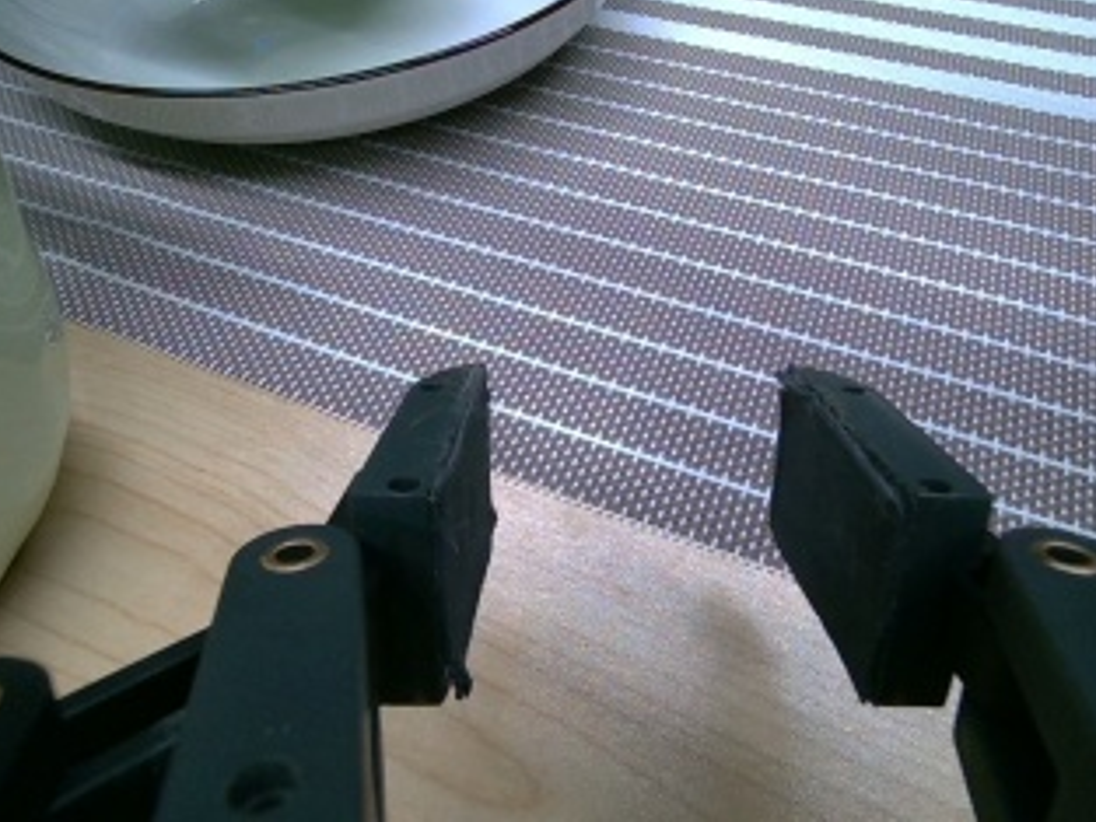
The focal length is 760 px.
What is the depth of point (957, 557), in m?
0.071
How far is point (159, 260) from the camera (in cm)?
17.0
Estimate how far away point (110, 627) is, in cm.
12.0
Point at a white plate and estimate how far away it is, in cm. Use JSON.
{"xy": [225, 61], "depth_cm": 20.9}
